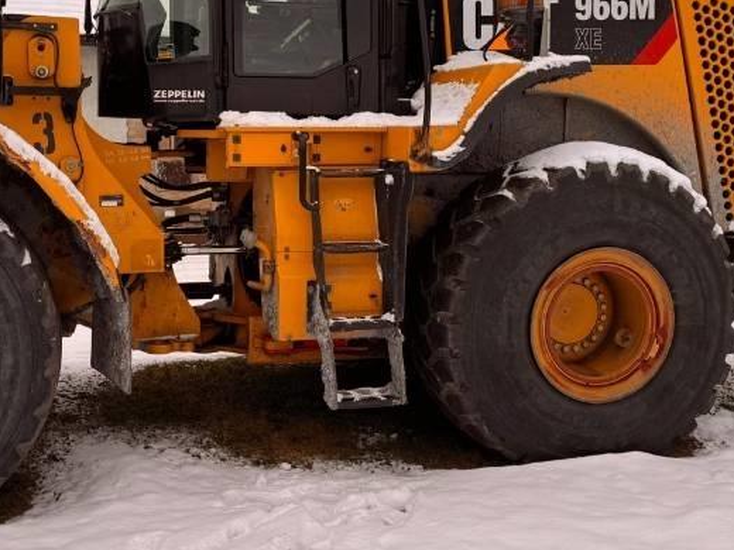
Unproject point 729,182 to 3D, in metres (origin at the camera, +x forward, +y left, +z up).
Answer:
(4.76, -1.76, 0.46)

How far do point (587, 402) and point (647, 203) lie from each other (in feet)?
2.91

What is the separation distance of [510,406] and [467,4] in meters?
1.80

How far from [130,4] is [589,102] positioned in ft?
7.15

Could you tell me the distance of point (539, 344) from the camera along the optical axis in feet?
13.4

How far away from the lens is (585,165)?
4072mm

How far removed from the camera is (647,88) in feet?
15.0

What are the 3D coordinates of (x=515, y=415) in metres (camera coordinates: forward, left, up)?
(4.05, -0.61, -0.58)

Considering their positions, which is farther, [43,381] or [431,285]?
[431,285]

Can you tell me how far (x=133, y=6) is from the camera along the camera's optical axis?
13.3 ft

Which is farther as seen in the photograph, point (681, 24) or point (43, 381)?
point (681, 24)

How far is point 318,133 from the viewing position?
391 centimetres

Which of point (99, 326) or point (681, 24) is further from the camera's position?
point (681, 24)

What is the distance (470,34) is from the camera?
4.31 m

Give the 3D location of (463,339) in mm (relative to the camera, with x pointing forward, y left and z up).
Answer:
(3972, -394, -261)

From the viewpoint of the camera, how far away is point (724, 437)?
15.5ft

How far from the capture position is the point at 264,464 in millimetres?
4147

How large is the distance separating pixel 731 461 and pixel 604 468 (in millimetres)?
694

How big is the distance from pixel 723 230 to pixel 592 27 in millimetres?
1182

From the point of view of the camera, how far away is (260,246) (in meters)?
4.00

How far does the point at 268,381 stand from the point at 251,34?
2364 millimetres
